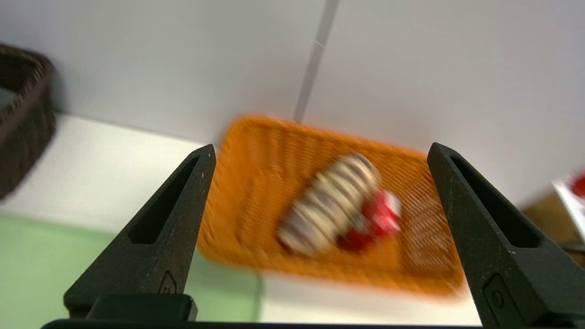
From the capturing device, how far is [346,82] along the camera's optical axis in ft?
1.174

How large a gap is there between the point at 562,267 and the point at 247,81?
34.8cm

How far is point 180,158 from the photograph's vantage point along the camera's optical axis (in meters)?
0.452

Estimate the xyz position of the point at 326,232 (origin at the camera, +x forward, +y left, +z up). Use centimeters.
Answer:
(38.0, -4.0, -8.2)

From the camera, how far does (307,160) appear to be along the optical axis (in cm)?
44.5

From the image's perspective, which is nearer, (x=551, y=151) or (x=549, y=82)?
(x=549, y=82)

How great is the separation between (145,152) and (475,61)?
0.454m

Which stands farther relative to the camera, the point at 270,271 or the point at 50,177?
the point at 50,177

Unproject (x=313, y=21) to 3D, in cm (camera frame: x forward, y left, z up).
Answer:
(31.5, -2.0, 15.6)

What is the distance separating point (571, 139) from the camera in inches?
15.61

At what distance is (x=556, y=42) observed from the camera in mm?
310

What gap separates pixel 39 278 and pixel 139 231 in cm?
33.4

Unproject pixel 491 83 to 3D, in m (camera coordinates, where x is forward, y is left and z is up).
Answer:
(0.349, -0.232, 0.100)

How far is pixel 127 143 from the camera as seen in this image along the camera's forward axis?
0.451 metres

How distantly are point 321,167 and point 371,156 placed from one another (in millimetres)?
75

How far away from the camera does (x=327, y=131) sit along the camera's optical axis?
41.6cm

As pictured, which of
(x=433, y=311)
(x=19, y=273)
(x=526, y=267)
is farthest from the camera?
(x=433, y=311)

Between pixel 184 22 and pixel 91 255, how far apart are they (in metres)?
0.282

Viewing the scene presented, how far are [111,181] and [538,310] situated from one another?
46.3 cm

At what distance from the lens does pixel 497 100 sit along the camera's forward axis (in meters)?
0.362

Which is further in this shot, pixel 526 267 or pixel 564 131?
pixel 564 131

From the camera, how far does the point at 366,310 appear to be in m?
0.370

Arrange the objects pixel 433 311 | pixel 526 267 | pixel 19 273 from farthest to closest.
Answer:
1. pixel 433 311
2. pixel 19 273
3. pixel 526 267
